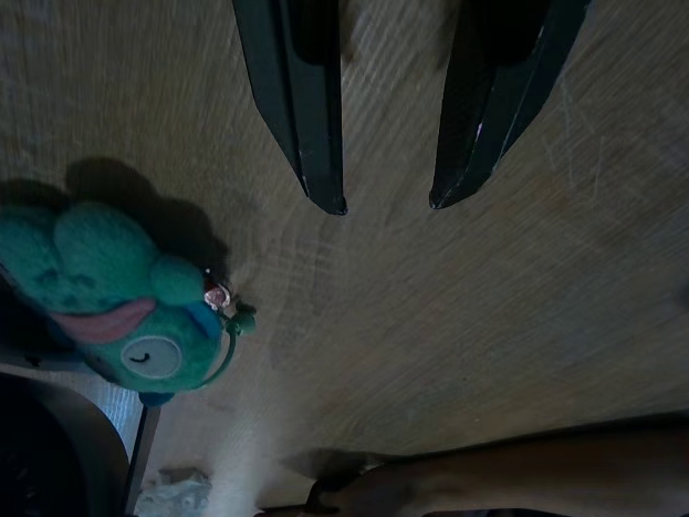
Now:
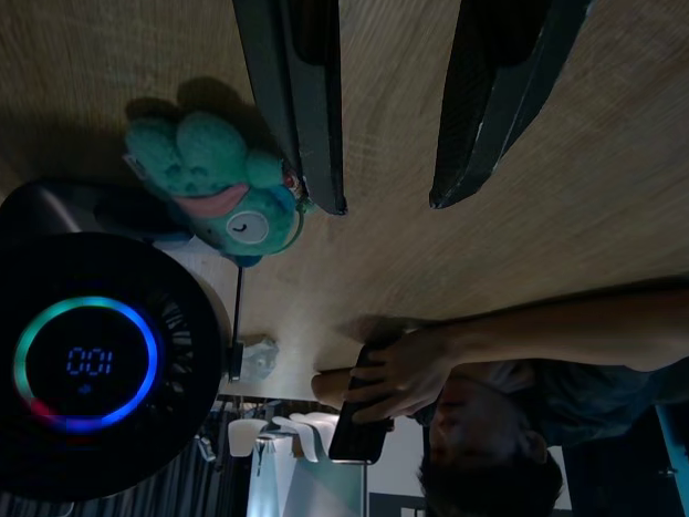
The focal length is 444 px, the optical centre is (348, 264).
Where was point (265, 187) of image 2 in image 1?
[180, 304]
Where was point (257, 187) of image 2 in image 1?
[167, 304]
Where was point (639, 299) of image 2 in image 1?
[636, 440]
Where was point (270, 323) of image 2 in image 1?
[201, 456]
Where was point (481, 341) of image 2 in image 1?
[455, 485]
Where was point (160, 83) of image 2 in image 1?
[41, 162]
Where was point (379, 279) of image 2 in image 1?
[334, 410]
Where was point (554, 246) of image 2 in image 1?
[541, 378]
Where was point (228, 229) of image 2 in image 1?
[123, 359]
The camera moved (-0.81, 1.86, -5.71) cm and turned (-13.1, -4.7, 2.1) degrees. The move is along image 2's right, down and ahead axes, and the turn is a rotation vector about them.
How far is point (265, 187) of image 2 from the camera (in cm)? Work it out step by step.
Match in image 1: (180, 304)
Lens distortion: small
With the camera's turn undone = (180, 304) rotated by (13.1, 4.7, -2.1) degrees = (220, 208)
Parallax in x = 220 - 265 = -45 px
Pixels from centre = 220 - 348 = -128 px
Depth = (focal length × move right - pixels from centre × move ahead) / parallax = (444 × (-0.81) - (-128) × (-5.71)) / (-45) = (-359.64 - 730.88) / (-45) = -1090.52 / (-45) = 24.2 cm
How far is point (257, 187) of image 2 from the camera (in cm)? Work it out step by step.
Match in image 1: (167, 304)
Lens distortion: small
With the camera's turn undone = (167, 304) rotated by (13.1, 4.7, -2.1) degrees = (207, 208)
Parallax in x = 207 - 257 = -50 px
Pixels from centre = 207 - 348 = -141 px
Depth = (focal length × move right - pixels from centre × move ahead) / parallax = (444 × (-0.81) - (-141) × (-5.71)) / (-50) = (-359.64 - 805.11) / (-50) = -1164.75 / (-50) = 23.3 cm
